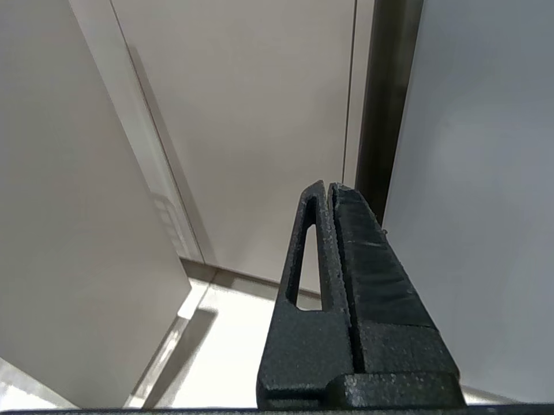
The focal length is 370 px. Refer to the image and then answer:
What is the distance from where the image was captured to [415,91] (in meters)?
0.331

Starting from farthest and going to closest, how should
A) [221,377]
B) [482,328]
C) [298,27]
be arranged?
1. [221,377]
2. [482,328]
3. [298,27]

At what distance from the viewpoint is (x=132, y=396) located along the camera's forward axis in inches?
31.00

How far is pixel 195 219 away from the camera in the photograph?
0.761 meters

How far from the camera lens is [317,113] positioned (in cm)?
48.0

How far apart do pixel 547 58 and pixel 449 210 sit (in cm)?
17.6

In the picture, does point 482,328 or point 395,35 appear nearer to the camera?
point 395,35

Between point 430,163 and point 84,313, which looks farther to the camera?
point 84,313

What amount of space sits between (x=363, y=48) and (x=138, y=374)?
0.702m

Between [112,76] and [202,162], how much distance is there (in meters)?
0.179

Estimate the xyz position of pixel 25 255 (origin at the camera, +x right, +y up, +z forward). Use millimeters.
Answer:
(-283, -54, 434)

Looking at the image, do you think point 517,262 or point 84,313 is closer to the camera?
point 517,262

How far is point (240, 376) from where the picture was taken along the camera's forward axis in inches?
31.21

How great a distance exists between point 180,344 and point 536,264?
72.8 cm

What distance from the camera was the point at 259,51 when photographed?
1.465ft

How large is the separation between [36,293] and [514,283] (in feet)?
1.910

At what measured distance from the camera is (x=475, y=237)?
1.357 ft

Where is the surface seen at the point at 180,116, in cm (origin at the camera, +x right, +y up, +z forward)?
(-14.5, 13.7, 57.0)

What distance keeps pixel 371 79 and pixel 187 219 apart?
0.482m

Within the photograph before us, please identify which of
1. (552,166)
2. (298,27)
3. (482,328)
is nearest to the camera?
(552,166)

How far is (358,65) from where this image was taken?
1.373ft

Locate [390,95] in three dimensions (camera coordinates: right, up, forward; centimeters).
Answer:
(13.8, 13.6, 44.3)

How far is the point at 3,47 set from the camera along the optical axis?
364mm
